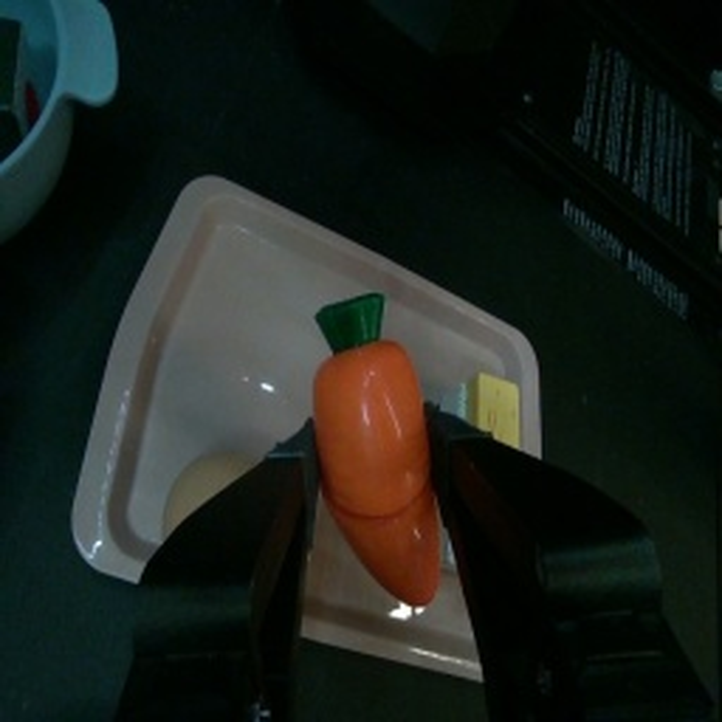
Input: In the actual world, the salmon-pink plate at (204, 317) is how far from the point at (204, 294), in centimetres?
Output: approx. 0.9 cm
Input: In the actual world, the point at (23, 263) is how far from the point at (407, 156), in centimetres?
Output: approx. 22.1 cm
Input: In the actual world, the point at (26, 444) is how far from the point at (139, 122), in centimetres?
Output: approx. 13.8 cm
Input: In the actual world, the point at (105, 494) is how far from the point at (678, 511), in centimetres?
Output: approx. 34.7 cm
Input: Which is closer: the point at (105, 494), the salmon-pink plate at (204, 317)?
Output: the point at (105, 494)
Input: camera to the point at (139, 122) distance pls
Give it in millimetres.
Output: approx. 241 mm
